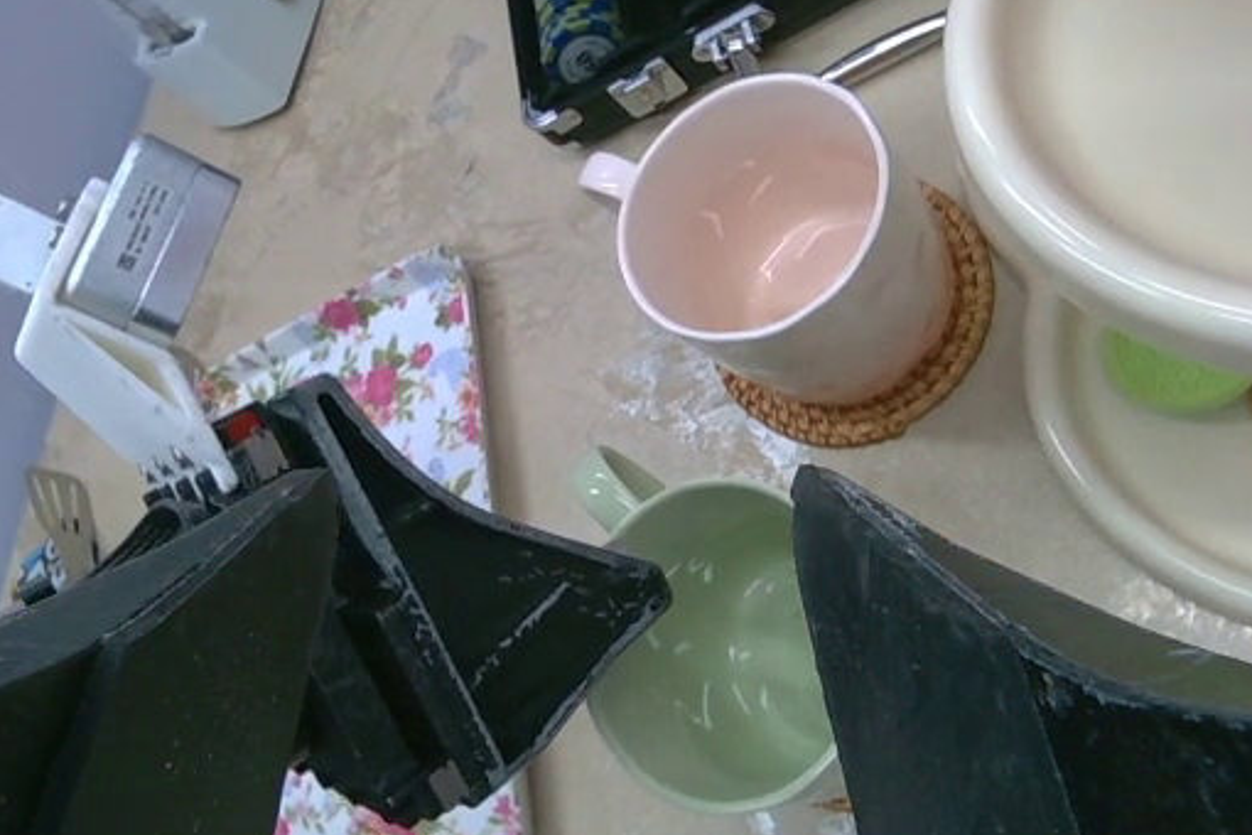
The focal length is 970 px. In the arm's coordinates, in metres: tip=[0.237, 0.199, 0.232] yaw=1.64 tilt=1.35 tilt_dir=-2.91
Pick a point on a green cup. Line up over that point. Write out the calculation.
Green cup: pixel (708, 710)
Where the gripper would land: (961, 653)
Error right in the image ~ -0.061 m
Error up in the image ~ -0.018 m
Image right, in the arm's axes = (cos(yaw), sin(yaw)) = (cos(1.64), sin(1.64)) = (-0.069, 0.998)
Image up, in the arm's axes = (-sin(yaw), cos(yaw)) = (-0.998, -0.069)
Move = error right * image right + error up * image up = -0.061 * (-0.069, 0.998) + (-0.018) * (-0.998, -0.069) = (0.022, -0.060) m
Target = tip + move = (0.237, 0.199) + (0.022, -0.060) = (0.259, 0.139) m
Length of the move = sqrt(0.022**2 + (-0.060)**2) = 0.064 m
Lined up before the move (within 0.02 m)? 0.064 >= 0.02, so no
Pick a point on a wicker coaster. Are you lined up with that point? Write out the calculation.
Wicker coaster: pixel (877, 421)
Where the gripper would land: (961, 653)
Error right in the image ~ -0.014 m
Error up in the image ~ 0.080 m
Image right, in the arm's axes = (cos(yaw), sin(yaw)) = (cos(1.64), sin(1.64)) = (-0.069, 0.998)
Image up, in the arm's axes = (-sin(yaw), cos(yaw)) = (-0.998, -0.069)
Move = error right * image right + error up * image up = -0.014 * (-0.069, 0.998) + 0.080 * (-0.998, -0.069) = (-0.079, -0.019) m
Target = tip + move = (0.237, 0.199) + (-0.079, -0.019) = (0.158, 0.180) m
Length of the move = sqrt((-0.079)**2 + (-0.019)**2) = 0.081 m
Lined up (within 0.02 m)? 0.081 >= 0.02, so no
